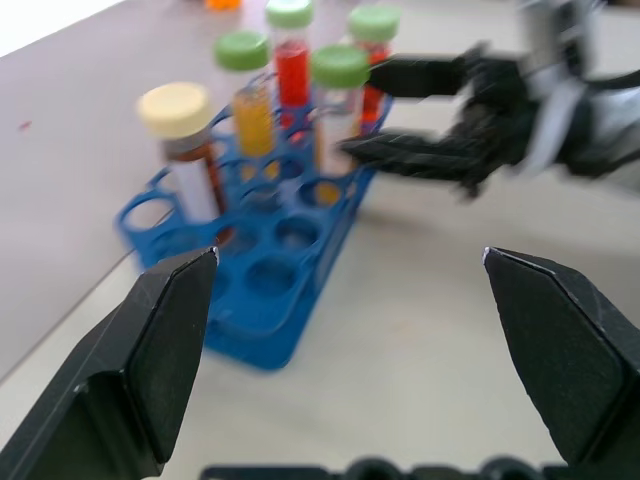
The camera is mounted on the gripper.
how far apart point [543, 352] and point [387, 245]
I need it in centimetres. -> 20.3 centimetres.
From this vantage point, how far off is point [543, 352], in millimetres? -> 77 millimetres.
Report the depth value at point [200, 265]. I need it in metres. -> 0.089 metres.
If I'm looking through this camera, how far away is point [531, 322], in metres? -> 0.082 metres.
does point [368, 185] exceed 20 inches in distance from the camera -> No.
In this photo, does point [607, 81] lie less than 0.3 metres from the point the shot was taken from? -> Yes.
